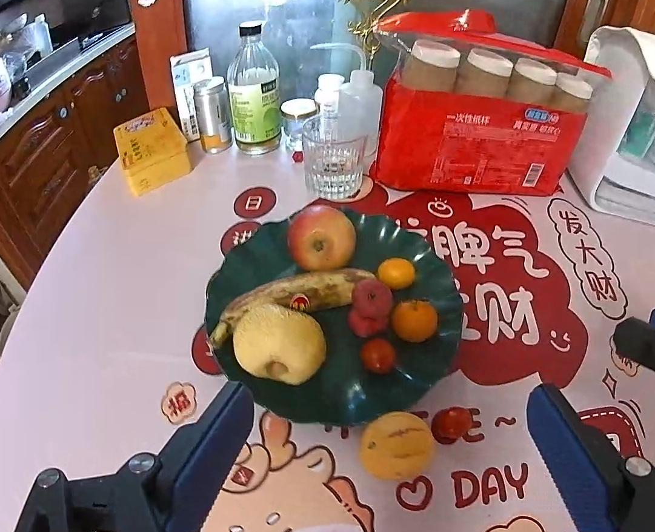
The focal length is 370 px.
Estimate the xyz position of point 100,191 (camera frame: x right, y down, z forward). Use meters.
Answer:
(-0.366, -0.121, 0.507)

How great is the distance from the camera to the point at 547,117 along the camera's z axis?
375mm

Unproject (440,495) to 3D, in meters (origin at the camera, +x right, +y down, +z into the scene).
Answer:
(0.083, 0.181, 0.243)

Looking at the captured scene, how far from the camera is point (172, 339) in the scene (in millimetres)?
342

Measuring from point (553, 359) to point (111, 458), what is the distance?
0.436 metres

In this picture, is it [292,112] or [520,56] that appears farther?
[292,112]

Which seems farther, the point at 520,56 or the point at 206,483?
the point at 520,56

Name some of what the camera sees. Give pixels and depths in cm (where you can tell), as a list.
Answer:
- yellow pear (279, 343): 26.6 cm
- dark green plate (425, 264): 37.2 cm
- banana (297, 294): 32.6 cm
- glass (332, 158)
- cherry tomato (453, 423): 26.5 cm
- apple (322, 238): 35.3 cm

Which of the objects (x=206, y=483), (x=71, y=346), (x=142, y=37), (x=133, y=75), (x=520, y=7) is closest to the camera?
(x=206, y=483)

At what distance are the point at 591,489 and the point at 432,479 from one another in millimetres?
232

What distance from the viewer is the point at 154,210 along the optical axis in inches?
18.42

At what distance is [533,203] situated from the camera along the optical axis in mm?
476

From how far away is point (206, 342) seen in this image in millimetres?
340

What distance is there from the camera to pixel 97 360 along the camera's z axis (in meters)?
0.324

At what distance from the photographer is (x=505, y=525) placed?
219 mm

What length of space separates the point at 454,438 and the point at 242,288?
0.241 meters

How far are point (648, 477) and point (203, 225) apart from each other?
0.466 metres

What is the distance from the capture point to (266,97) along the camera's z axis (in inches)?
18.85
